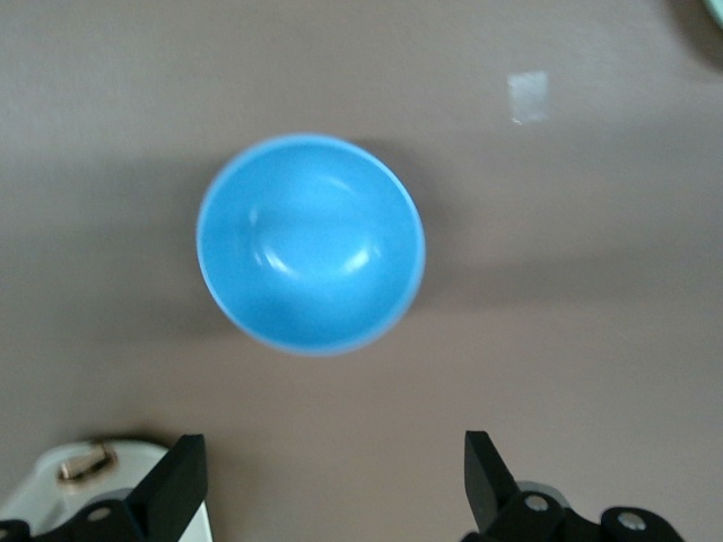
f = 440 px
the point at (16, 224) depth from viewpoint: 30.7cm
the point at (616, 43) depth from viewpoint: 27.7cm
the point at (124, 116) camera range: 28.5cm
3D dist the point at (411, 195) to the point at (124, 116): 19.8cm
